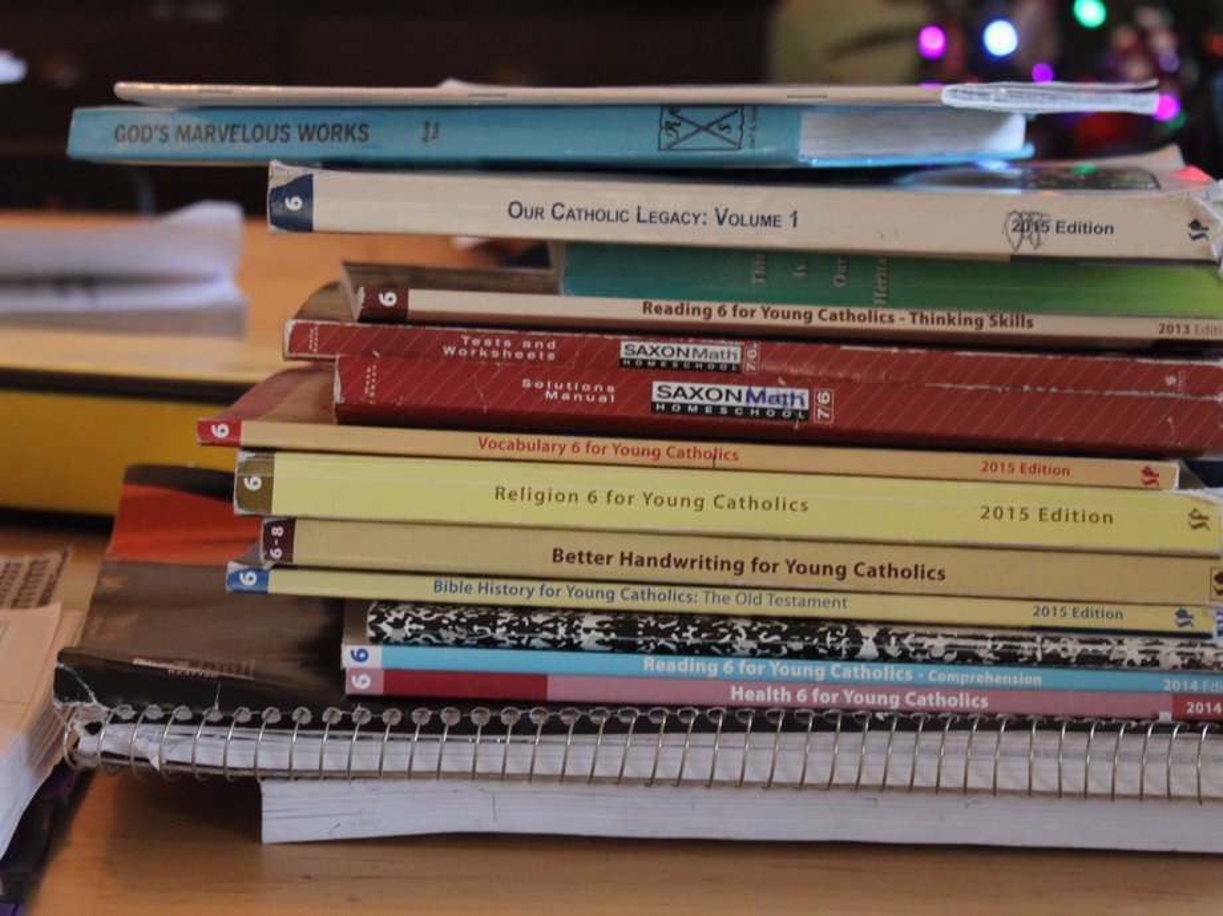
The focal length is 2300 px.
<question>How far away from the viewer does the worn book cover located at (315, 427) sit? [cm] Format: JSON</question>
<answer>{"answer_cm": 63.1}</answer>
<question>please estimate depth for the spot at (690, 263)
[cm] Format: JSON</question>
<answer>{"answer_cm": 64.1}</answer>
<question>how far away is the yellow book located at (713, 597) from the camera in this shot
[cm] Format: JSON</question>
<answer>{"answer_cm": 63.6}</answer>
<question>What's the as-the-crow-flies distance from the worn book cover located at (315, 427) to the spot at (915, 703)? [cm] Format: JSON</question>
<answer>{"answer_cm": 18.2}</answer>
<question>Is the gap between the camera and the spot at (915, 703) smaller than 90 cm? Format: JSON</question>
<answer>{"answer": true}</answer>
